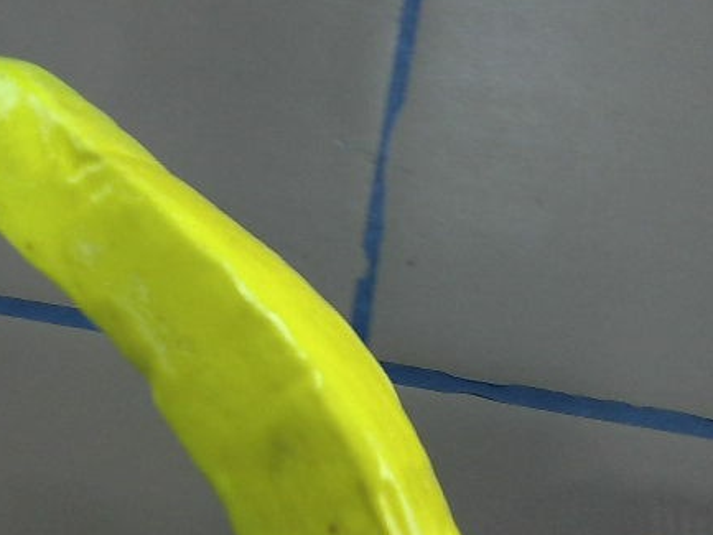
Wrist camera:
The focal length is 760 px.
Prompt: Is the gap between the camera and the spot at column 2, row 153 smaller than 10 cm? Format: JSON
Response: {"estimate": false}

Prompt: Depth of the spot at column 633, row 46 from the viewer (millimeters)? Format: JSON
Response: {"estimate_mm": 425}

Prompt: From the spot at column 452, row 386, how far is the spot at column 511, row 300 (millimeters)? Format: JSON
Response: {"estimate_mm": 53}

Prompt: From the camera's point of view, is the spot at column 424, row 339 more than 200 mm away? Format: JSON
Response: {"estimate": true}

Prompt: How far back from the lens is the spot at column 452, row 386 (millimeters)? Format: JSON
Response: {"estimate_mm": 375}

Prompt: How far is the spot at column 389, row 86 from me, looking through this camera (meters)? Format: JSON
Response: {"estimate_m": 0.42}

